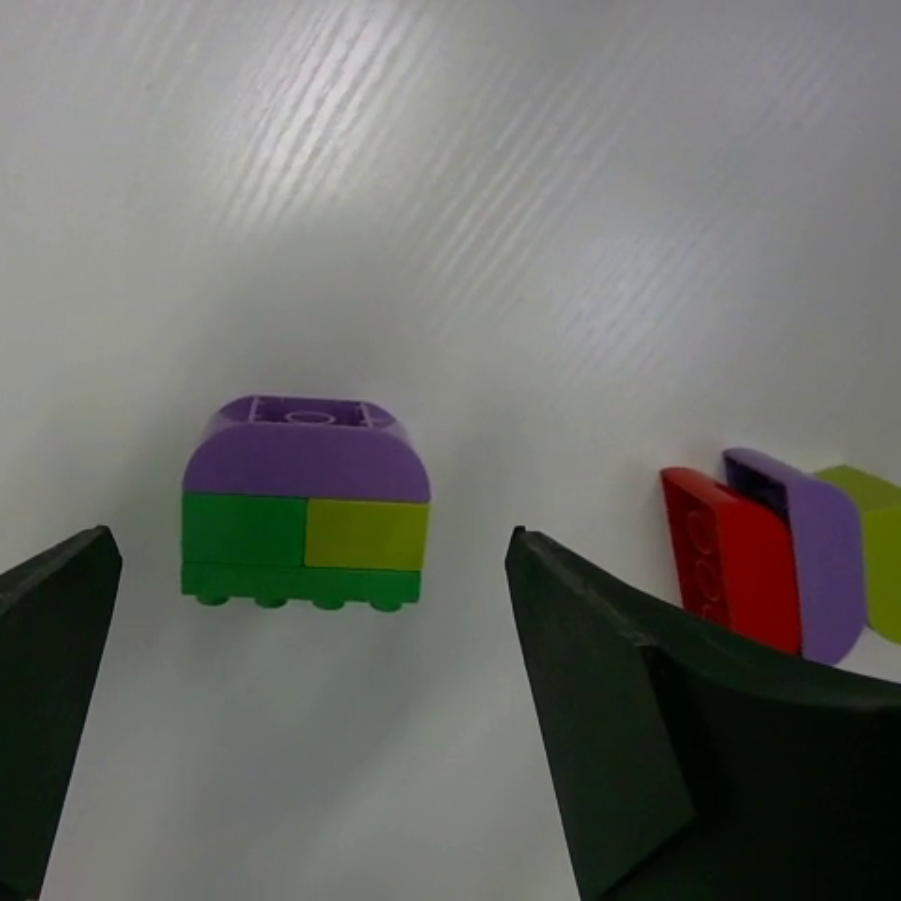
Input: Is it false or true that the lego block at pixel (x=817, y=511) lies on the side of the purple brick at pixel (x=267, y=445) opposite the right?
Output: false
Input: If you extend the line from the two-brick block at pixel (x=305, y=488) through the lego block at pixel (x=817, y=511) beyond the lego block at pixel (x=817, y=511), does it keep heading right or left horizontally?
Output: right
